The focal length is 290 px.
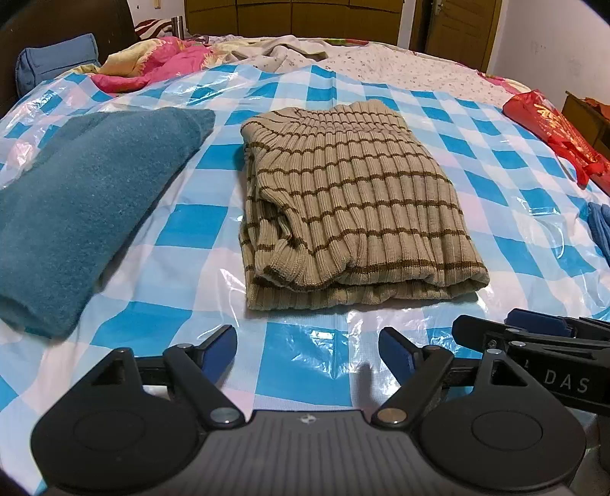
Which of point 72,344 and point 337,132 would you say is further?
point 337,132

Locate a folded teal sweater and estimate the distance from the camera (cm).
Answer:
(76, 206), 15.6 cm

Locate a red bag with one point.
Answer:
(552, 133)

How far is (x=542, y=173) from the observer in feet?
1.121

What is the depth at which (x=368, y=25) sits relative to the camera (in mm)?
1524

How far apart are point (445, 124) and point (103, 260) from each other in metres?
0.527

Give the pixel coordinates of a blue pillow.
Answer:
(53, 61)

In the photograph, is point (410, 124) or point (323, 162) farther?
point (410, 124)

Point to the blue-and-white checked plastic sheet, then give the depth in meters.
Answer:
(198,225), 0.233 meters

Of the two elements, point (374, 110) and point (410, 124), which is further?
point (410, 124)

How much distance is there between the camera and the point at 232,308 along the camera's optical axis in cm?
18.6

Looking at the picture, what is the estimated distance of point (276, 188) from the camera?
205mm

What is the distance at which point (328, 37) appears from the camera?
161.7 cm

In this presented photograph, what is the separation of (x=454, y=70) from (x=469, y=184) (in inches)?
34.06

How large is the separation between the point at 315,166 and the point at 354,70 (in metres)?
0.503

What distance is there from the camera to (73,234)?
14.8 centimetres

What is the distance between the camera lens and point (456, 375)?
91 mm

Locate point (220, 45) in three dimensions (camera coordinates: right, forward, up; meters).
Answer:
(-0.335, 0.802, 0.841)

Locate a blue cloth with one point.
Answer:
[600, 228]

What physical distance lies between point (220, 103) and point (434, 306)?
0.440 metres

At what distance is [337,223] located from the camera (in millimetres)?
193

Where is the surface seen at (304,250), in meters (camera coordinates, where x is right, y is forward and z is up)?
(-0.002, 0.176, 0.010)
